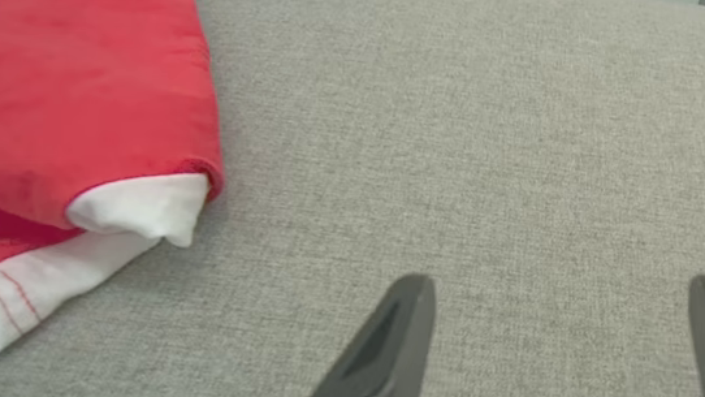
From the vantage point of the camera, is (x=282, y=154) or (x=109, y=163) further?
(x=282, y=154)

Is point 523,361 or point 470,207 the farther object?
point 470,207

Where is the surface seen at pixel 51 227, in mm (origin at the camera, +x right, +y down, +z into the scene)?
(-82, 9, 207)

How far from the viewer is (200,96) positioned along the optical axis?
0.751 feet

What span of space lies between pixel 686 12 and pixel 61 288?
0.350 metres

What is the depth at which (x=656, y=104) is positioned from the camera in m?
0.260

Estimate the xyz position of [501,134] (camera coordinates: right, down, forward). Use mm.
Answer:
(57, -25, 246)

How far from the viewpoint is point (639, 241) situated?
19.6cm

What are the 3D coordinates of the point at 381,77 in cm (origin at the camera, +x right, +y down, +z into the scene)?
(1.3, -5.1, 28.3)

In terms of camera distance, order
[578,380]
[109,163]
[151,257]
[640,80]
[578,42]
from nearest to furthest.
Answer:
[578,380]
[109,163]
[151,257]
[640,80]
[578,42]

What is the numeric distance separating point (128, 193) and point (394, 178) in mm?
84

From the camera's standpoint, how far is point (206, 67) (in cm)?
25.4

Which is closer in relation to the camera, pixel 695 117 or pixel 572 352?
pixel 572 352

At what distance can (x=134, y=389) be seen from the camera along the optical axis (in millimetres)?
176

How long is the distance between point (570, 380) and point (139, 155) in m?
0.129

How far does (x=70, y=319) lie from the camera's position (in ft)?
0.638

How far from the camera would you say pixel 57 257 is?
0.664 ft

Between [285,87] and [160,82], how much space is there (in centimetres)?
6.0

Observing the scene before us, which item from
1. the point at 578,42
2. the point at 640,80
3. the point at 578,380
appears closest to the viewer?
the point at 578,380

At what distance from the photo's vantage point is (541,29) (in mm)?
325

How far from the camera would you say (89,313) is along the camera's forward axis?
195 mm

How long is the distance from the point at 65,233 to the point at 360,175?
8.7cm

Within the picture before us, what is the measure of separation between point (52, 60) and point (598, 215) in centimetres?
17.3
